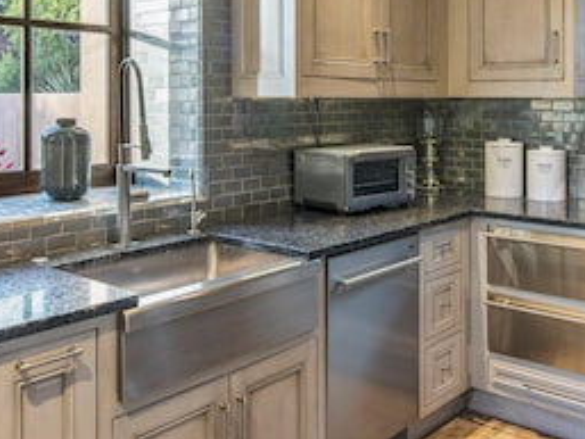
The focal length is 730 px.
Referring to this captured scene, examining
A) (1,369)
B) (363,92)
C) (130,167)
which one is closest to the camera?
(1,369)

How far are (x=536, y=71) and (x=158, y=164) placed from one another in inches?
68.3

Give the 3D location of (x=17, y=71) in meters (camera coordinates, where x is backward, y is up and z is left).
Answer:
(-2.63, 0.54, 1.00)

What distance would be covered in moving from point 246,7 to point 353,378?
4.76 feet

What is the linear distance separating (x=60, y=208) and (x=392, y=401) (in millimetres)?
1420

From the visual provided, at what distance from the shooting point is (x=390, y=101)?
12.3 ft

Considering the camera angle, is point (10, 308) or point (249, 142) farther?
point (249, 142)

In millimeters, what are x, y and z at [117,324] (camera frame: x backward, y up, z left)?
(-1882, -256, 437)

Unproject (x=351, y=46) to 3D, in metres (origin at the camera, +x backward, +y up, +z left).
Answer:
(-2.94, 0.71, -0.24)

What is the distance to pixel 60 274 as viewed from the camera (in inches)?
83.7

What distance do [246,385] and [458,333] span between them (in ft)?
4.21

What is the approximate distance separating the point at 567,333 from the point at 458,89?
1.23m

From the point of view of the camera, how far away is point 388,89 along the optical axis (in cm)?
317

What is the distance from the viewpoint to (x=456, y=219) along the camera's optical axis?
3.10 meters

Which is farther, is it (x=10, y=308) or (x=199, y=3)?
(x=199, y=3)

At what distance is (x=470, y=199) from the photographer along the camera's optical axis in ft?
11.6

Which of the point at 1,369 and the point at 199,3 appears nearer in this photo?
the point at 1,369

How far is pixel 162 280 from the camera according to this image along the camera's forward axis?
260 centimetres

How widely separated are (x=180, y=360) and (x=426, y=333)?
4.25ft

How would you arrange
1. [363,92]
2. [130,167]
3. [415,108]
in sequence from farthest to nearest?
[415,108] > [363,92] > [130,167]

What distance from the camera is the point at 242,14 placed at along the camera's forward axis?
2.81m

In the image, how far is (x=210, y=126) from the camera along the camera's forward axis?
2.86 m

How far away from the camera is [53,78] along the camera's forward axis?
2.74 meters
